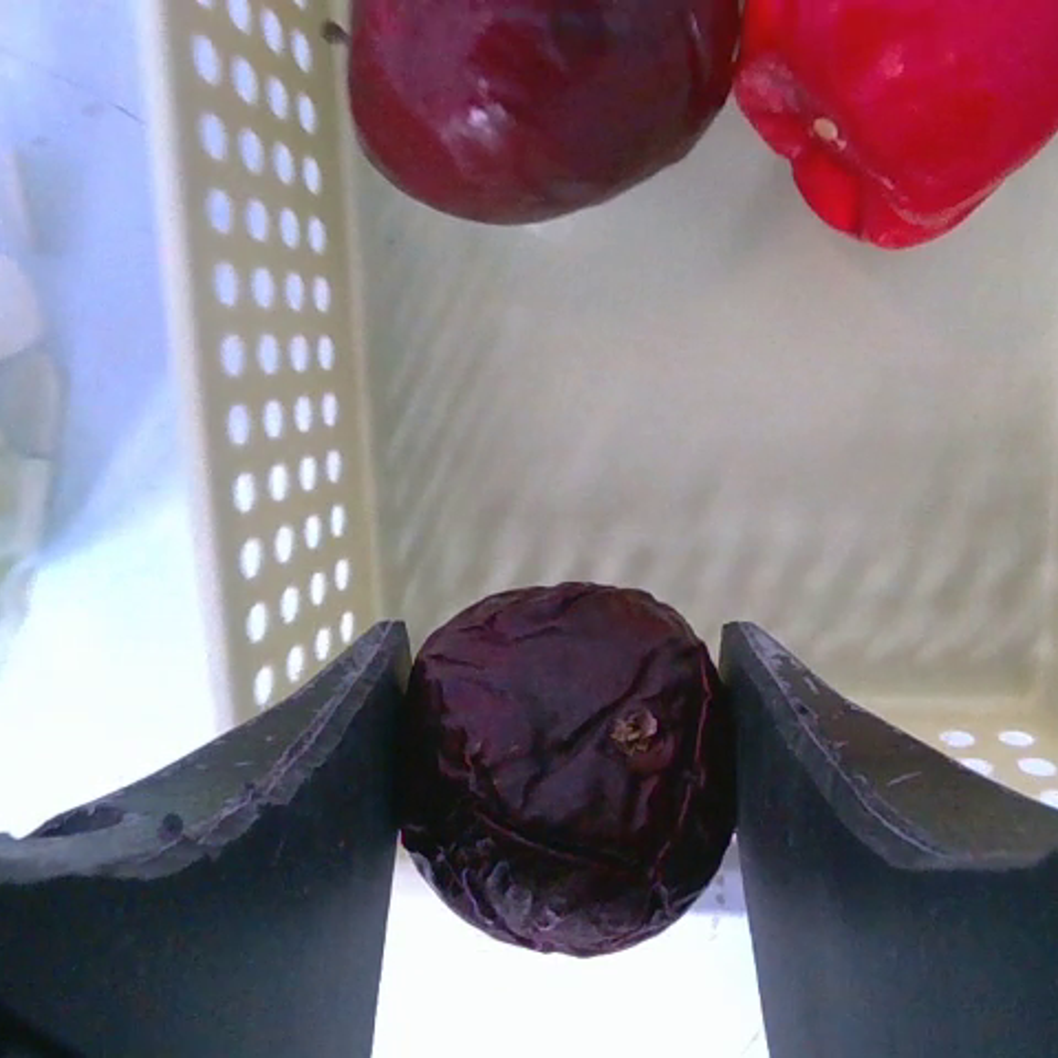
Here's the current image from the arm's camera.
<question>With view-space z negative in front of the camera, would the dark red apple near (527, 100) or the small dark red wrinkled fruit near (567, 721) have a z of greater magnitude? Answer the small dark red wrinkled fruit near (567, 721) or the dark red apple.</question>
<answer>the dark red apple</answer>
<question>Which way should the camera pan to bring the basket near (918, 452) to the middle of the frame: right or left?</question>
<answer>right</answer>
<question>In a nearest-first ordering of the small dark red wrinkled fruit near (567, 721) and the dark red apple by distance from the camera, would placing the dark red apple second be correct or wrong?</question>
<answer>correct</answer>
<question>Would the test x > width / 2 evaluate to true for the basket near (918, 452)?</question>
<answer>yes</answer>
